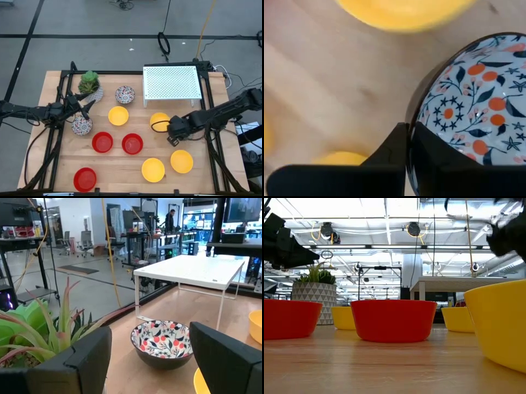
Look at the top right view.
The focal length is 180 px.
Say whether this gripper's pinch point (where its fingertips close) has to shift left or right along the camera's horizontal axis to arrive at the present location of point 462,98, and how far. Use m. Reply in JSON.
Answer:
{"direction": "right", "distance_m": 0.051}

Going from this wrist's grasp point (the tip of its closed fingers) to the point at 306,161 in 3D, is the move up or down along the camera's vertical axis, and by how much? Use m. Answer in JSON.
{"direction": "down", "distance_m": 0.060}

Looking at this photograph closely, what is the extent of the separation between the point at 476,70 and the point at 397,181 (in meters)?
0.134

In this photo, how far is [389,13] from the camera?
0.154 m

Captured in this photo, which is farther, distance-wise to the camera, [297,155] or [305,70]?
[297,155]

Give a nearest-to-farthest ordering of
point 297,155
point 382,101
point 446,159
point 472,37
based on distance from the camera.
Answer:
point 446,159
point 472,37
point 382,101
point 297,155

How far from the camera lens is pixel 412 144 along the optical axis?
0.091m

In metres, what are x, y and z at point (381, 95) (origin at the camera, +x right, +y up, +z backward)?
(-0.014, 0.002, -0.180)

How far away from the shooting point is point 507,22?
150 mm

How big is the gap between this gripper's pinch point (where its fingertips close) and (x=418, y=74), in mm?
75

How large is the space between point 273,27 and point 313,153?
0.480 ft

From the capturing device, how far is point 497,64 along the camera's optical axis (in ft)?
0.470

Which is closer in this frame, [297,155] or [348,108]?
[348,108]

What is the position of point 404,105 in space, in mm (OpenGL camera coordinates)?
(10, -8, -180)

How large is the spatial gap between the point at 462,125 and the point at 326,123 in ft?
0.469

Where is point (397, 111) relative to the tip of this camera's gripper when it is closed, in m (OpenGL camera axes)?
(-0.005, 0.005, -0.074)

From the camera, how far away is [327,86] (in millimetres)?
185

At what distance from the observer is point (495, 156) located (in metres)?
0.157

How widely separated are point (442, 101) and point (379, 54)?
2.92 inches

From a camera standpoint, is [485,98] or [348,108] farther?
[348,108]

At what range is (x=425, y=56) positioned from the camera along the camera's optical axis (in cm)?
16.5

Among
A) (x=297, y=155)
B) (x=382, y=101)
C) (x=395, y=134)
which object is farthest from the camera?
(x=297, y=155)

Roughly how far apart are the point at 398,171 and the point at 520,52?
0.149 m

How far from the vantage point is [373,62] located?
0.172 metres

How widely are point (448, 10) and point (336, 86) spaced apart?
0.126 m

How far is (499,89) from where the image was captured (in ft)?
0.504

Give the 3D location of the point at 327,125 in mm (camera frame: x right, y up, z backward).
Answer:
(-77, -31, -198)
